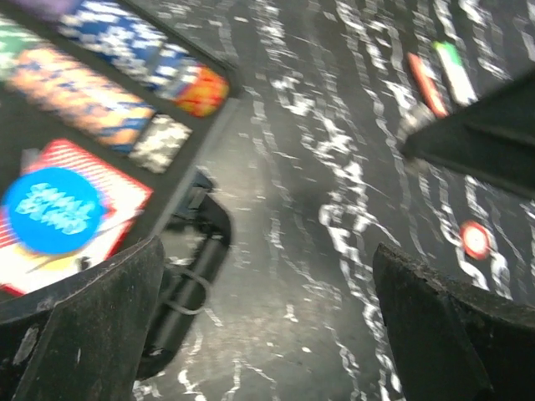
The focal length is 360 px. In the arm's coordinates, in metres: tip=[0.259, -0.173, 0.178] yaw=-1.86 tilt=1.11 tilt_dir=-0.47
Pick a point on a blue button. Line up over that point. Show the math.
Blue button: at (52, 198)
Where the gripper would land: (205, 260)
Gap right in the picture ≈ -0.097 m
Gap up in the picture ≈ 0.032 m
Picture right, in the arm's axes = (cos(yaw), sin(yaw)) = (cos(-1.86), sin(-1.86)) = (-0.285, -0.958)
Picture up, in the arm's axes = (-sin(yaw), cos(yaw)) = (0.958, -0.285)
Move = gap right · picture right + gap up · picture up = -0.097 · (-0.285, -0.958) + 0.032 · (0.958, -0.285) = (0.058, 0.084) m
New position = tip + move = (0.259, -0.173) + (0.058, 0.084) = (0.317, -0.089) m
Length of the move = √(0.058² + 0.084²) = 0.102 m
Lined up before the move (within 0.02 m)? 0.102 ≥ 0.02, so no
